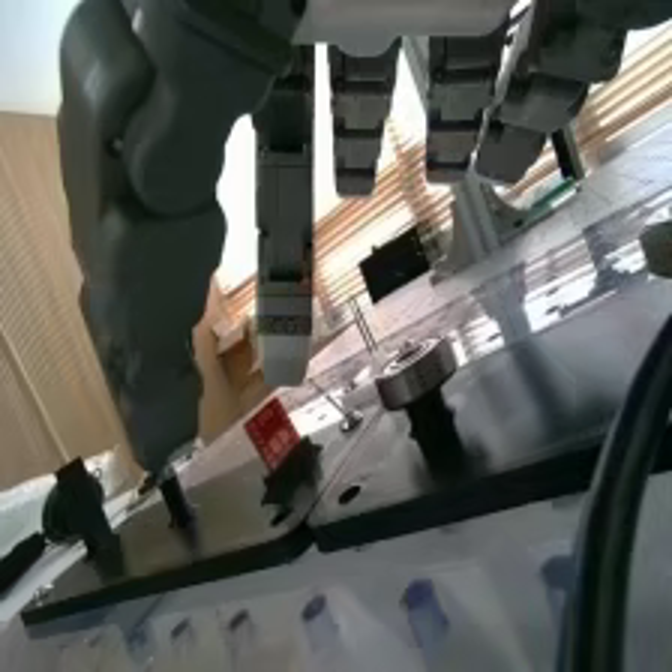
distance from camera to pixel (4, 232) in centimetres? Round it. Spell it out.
two hundred thirty-five centimetres

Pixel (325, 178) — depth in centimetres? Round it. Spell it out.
two hundred eighty-nine centimetres

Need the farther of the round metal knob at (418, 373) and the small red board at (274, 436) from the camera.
the small red board

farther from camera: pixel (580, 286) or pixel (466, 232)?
pixel (466, 232)

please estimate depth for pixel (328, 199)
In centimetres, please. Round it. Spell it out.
two hundred ninety-one centimetres

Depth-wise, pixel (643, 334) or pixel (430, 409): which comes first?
pixel (643, 334)

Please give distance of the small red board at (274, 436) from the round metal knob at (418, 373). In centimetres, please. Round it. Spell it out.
six centimetres

